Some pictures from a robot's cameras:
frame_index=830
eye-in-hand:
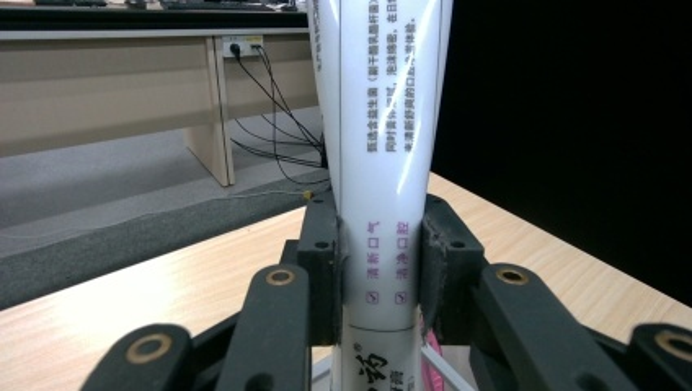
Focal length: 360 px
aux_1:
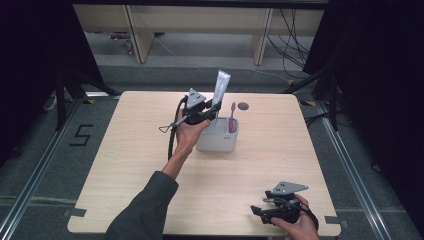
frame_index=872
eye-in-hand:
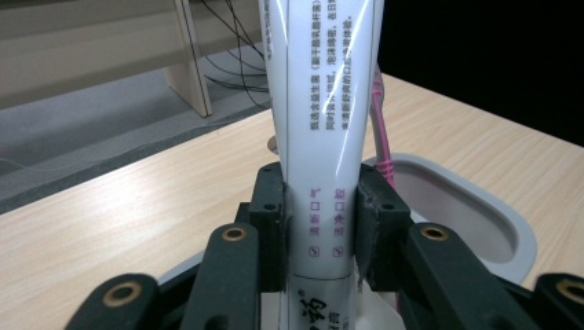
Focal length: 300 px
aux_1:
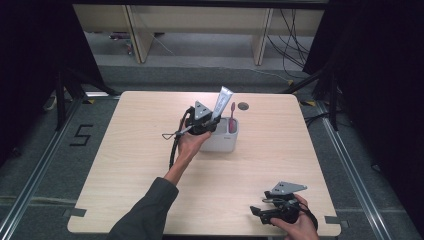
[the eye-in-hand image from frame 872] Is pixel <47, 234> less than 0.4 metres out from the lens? Yes.
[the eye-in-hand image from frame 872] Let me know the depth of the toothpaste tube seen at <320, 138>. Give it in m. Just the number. 0.08
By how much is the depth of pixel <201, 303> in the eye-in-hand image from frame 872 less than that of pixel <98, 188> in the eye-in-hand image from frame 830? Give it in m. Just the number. 1.47
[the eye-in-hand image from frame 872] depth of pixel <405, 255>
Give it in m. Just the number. 0.07
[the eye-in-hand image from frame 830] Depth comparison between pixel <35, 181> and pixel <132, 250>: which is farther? pixel <35, 181>
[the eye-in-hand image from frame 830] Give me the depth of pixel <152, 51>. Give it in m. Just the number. 1.22
